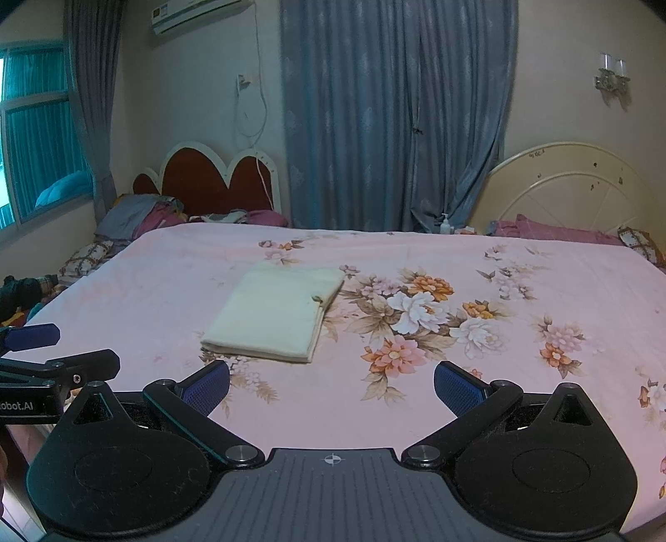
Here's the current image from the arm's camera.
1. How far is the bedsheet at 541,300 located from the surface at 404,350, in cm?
About 34.3 centimeters
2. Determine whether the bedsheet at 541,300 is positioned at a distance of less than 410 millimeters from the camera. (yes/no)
No
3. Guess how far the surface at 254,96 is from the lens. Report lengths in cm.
About 173.7 centimeters
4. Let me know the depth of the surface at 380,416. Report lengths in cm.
About 34.4 centimeters
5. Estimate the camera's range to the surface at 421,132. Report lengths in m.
About 1.584 meters
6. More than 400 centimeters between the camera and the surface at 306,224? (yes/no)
No
